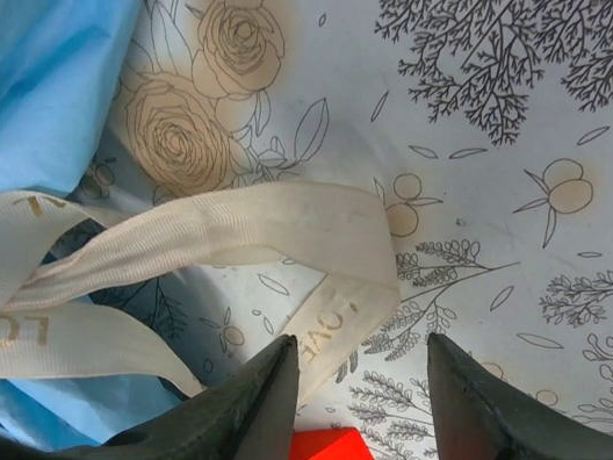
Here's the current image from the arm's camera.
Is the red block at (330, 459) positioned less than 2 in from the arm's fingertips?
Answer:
no
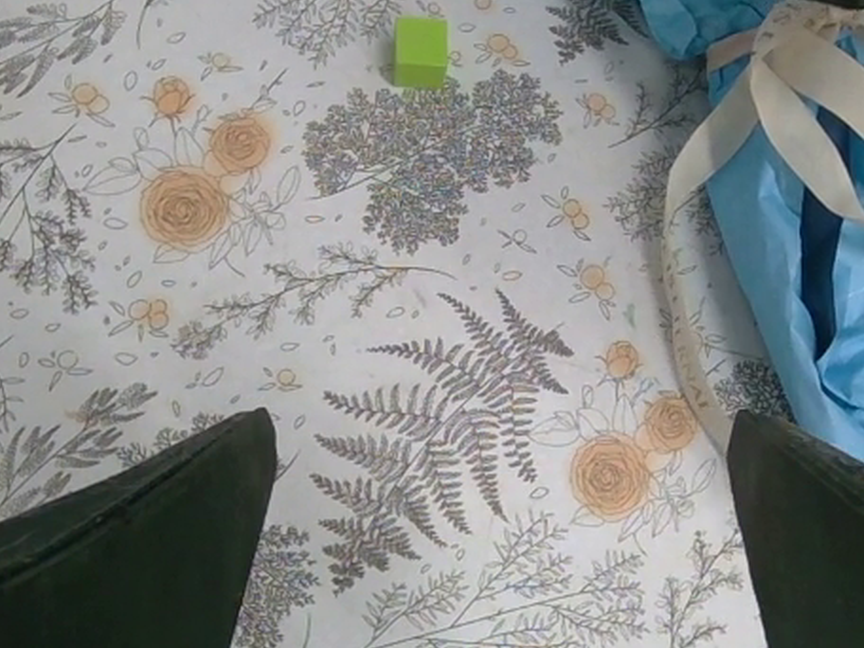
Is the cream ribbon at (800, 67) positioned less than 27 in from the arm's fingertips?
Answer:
yes
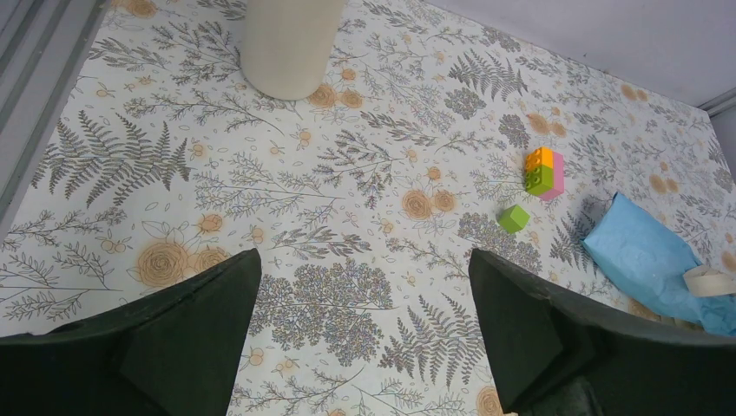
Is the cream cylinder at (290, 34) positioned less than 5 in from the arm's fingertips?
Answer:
no
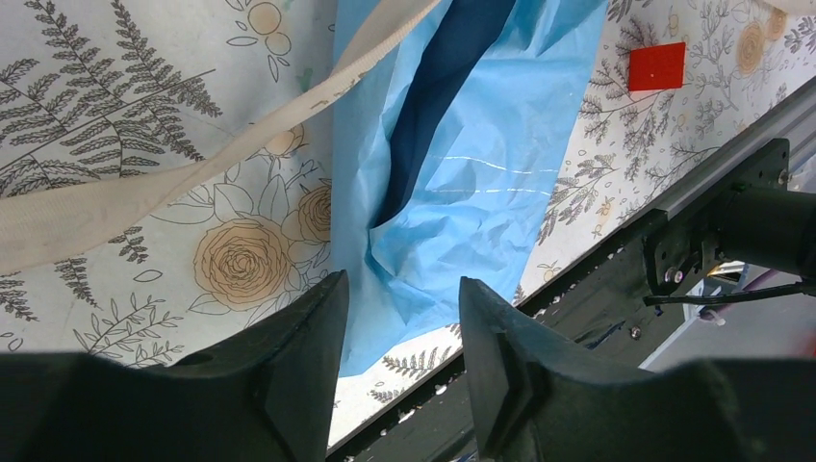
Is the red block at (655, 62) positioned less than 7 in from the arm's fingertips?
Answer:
no
